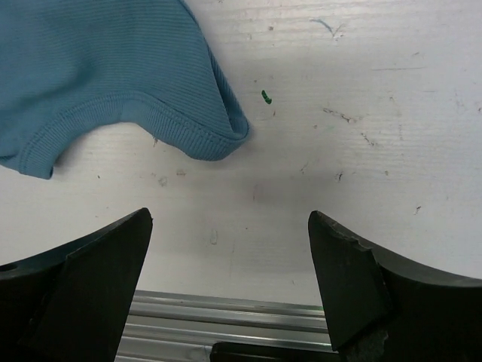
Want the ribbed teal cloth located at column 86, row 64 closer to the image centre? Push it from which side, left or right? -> left
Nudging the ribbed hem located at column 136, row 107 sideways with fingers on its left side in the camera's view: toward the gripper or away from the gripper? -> toward the gripper
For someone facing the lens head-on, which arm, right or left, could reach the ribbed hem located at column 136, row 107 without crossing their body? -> right
